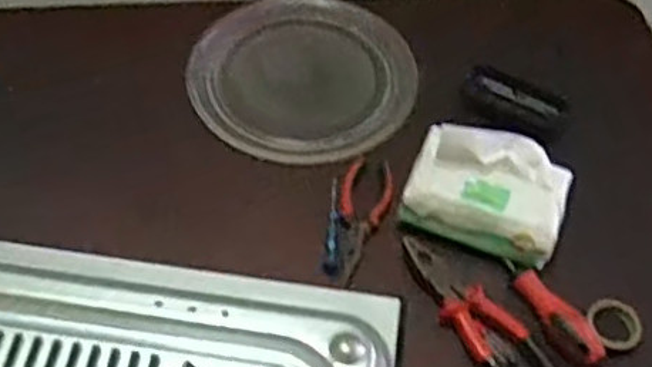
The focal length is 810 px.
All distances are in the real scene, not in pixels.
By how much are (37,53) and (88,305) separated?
0.656 meters

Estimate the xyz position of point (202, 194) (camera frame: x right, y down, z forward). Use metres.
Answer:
(-0.165, 0.015, 1.078)

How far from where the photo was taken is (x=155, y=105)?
1055mm

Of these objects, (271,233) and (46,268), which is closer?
(46,268)

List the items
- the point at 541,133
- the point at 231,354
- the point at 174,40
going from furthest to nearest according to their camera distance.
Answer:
the point at 174,40
the point at 541,133
the point at 231,354

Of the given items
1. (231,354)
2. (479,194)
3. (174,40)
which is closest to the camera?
(231,354)

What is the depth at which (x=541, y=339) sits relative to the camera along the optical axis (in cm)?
71.9

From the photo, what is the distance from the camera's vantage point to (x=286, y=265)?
1.095 meters

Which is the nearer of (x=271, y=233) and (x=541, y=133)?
(x=541, y=133)

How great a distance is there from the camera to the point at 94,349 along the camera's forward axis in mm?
437

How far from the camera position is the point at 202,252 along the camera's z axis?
3.560 feet

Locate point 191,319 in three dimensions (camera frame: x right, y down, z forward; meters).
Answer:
(-0.076, 0.076, 0.449)

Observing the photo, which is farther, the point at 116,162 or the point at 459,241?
the point at 116,162

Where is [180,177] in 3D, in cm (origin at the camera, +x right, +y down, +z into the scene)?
(-19.5, -0.8, 107.6)

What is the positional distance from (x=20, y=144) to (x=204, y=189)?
0.790 ft

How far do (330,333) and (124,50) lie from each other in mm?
697

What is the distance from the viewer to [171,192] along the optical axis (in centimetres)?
107.4

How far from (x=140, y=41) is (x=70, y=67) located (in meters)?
0.095

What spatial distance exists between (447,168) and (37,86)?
0.565 meters

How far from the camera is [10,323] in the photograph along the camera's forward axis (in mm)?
444

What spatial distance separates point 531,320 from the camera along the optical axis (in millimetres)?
726

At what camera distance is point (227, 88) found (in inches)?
34.72

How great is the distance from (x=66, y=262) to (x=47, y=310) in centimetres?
3.4
